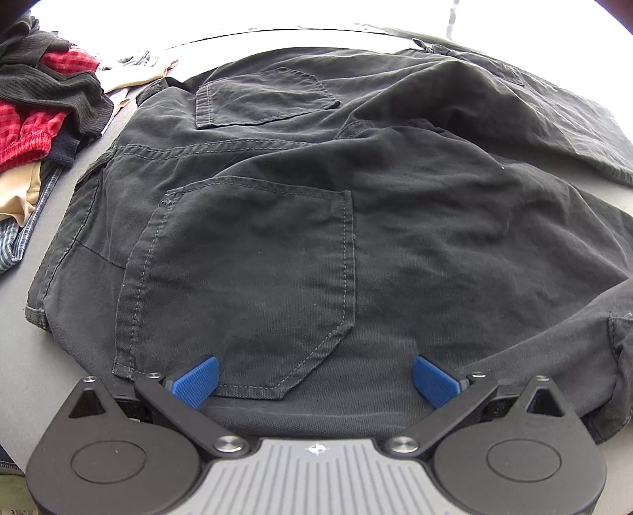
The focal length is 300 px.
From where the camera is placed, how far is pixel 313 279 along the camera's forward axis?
173mm

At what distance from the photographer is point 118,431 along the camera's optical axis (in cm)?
5.7

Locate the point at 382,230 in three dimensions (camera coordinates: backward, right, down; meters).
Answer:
(-0.183, 0.042, -0.037)

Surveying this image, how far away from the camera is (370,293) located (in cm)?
17.0

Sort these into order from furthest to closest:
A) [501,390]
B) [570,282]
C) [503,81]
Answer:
[503,81], [570,282], [501,390]

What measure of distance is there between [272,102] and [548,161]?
28.4 centimetres

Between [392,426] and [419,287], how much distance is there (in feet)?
0.265

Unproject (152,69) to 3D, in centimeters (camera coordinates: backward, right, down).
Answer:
(-34.7, -28.0, -37.6)

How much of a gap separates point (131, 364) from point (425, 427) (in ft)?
0.518

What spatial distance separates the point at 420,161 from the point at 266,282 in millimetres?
138

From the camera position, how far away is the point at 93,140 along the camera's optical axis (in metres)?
0.273

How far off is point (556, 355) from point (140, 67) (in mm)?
679

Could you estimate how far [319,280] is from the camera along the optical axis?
0.568ft

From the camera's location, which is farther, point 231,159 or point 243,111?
point 243,111

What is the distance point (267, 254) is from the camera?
0.575ft

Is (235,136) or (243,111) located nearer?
(235,136)

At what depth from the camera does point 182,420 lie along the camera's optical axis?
0.069 m

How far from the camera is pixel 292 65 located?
11.08 inches

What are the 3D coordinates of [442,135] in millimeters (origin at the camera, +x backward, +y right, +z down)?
(-202, 102, -124)

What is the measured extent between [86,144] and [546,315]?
0.516 meters

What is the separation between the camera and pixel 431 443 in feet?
0.201

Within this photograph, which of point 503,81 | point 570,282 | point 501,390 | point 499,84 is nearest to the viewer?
point 501,390
